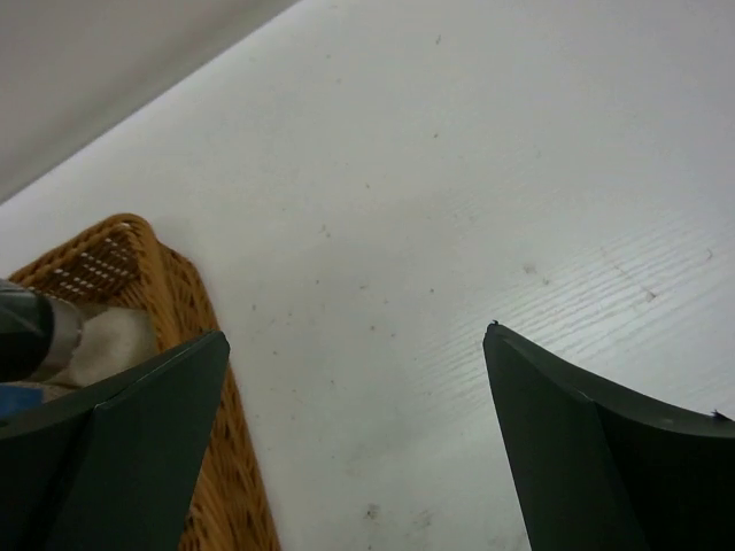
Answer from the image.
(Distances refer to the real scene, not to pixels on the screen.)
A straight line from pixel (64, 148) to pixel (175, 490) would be 21 in long.
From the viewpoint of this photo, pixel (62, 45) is 16 in away.
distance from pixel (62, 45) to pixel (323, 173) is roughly 11 in
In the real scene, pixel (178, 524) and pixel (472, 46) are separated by 14 in, point to point.
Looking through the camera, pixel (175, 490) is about 4 in away.
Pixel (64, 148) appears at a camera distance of 19 in.
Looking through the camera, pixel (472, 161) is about 12 in away.
